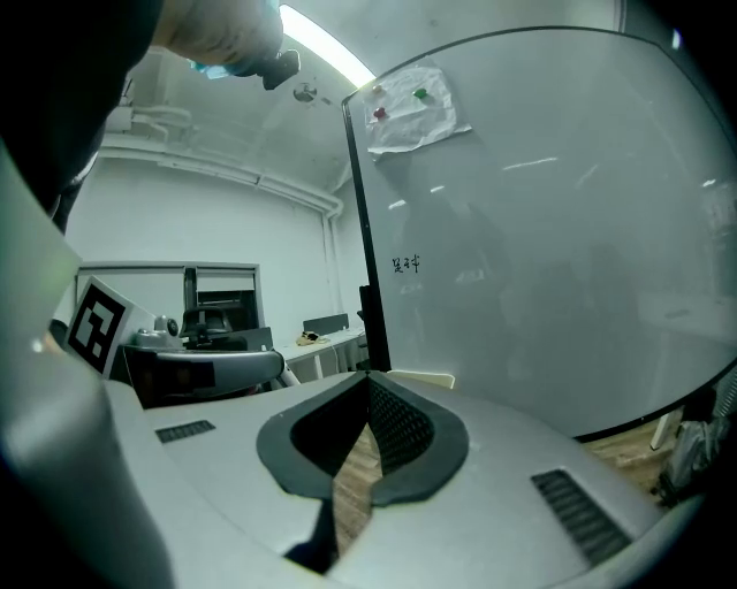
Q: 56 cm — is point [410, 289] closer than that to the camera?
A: yes
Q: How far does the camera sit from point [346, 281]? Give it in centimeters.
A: 273.9 cm
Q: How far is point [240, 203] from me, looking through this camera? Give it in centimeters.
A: 176.7 cm
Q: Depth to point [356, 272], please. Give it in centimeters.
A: 264.0 cm
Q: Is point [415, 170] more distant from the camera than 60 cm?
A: no
